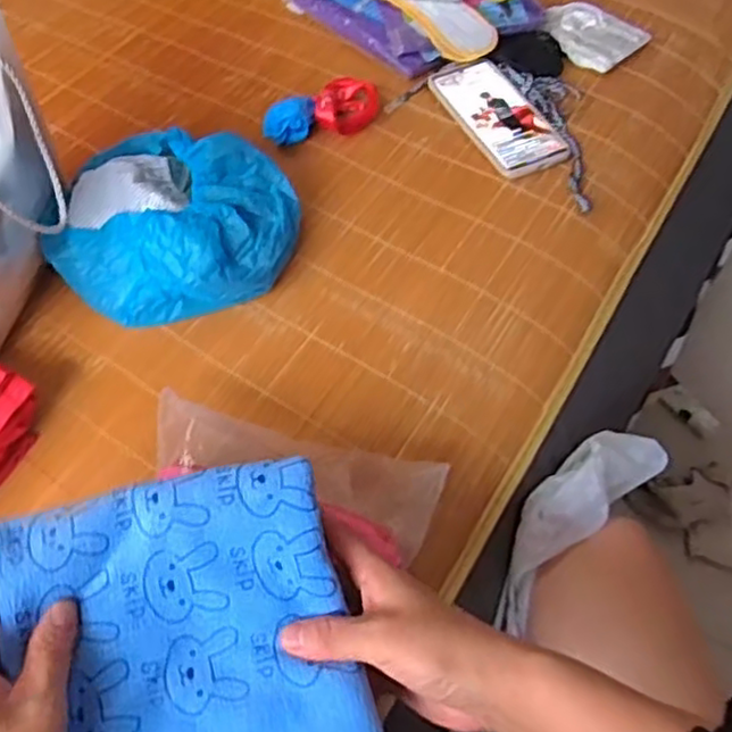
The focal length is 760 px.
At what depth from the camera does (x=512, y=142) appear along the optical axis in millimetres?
783

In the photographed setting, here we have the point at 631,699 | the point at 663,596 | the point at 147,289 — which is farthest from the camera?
the point at 147,289

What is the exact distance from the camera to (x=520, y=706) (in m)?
0.389

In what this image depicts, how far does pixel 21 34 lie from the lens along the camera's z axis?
2.958ft

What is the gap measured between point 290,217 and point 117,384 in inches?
8.30

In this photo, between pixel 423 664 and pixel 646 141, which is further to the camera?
pixel 646 141

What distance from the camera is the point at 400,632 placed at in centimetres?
39.7

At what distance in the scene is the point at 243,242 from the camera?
0.646 m

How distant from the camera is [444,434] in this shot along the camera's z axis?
0.611 meters

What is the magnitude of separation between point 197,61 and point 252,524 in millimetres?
646

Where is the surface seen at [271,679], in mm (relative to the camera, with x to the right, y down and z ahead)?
(-51, 162, 404)

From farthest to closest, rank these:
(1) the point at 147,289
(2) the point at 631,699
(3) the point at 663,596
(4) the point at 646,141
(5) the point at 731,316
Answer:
(5) the point at 731,316 → (4) the point at 646,141 → (1) the point at 147,289 → (3) the point at 663,596 → (2) the point at 631,699

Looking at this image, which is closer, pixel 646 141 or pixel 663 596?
pixel 663 596

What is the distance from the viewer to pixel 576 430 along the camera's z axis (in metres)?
0.688

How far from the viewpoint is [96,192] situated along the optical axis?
0.643 metres

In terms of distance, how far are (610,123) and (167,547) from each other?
2.137 feet

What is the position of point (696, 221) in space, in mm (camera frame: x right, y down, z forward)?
(379, -170, 905)

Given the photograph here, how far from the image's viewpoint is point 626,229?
30.30 inches

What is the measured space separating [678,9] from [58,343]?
2.727 ft

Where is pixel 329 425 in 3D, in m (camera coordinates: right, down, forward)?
(-0.031, 0.046, 0.607)

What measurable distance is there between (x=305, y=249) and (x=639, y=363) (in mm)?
393

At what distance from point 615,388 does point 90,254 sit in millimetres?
509

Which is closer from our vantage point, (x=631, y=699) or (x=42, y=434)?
(x=631, y=699)
